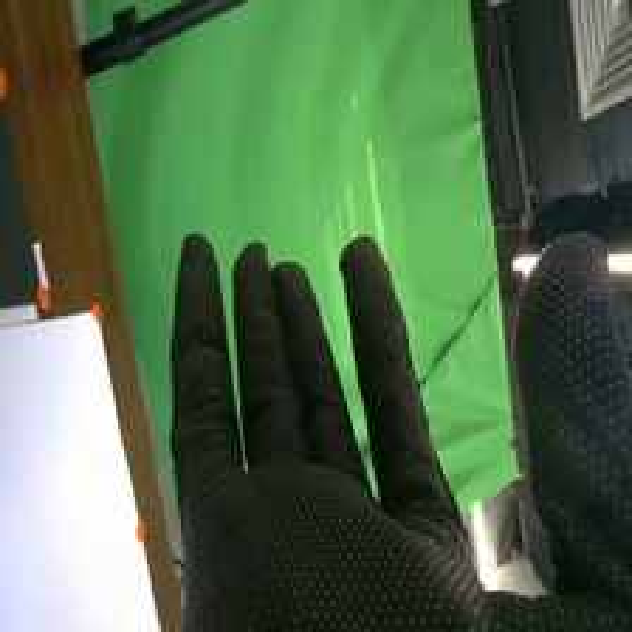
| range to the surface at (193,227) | 126.8 cm |
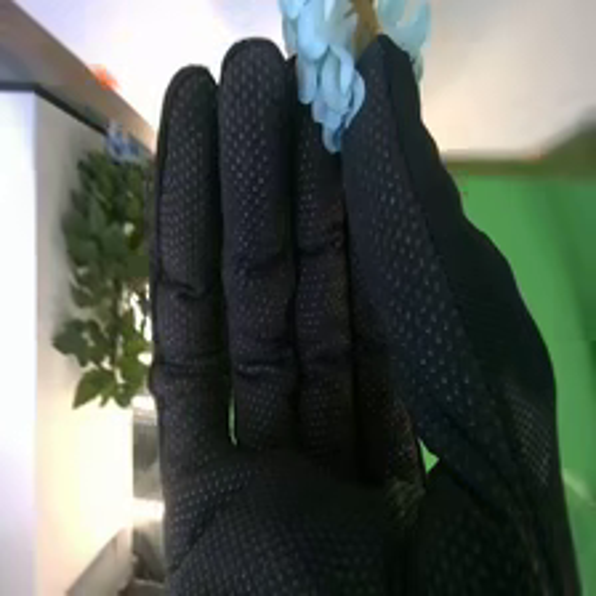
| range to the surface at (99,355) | 262.5 cm |
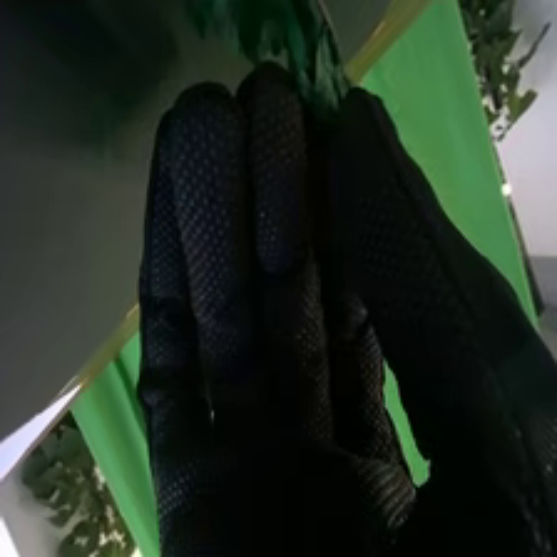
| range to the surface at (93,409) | 135.9 cm |
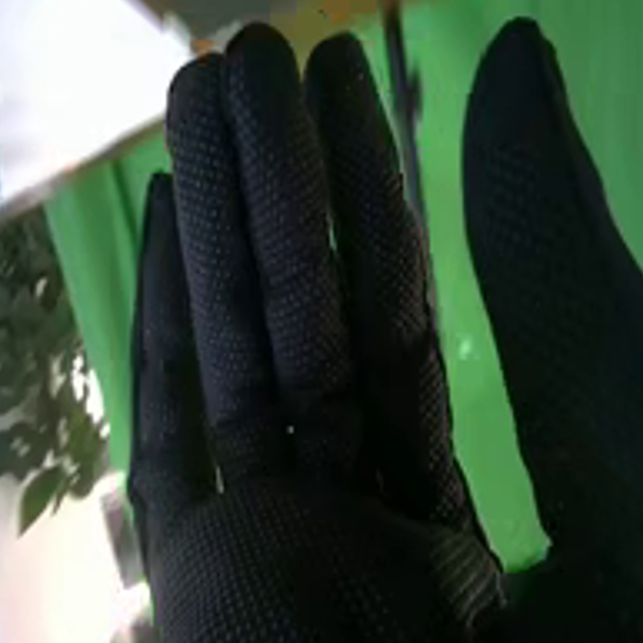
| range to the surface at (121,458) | 139.9 cm |
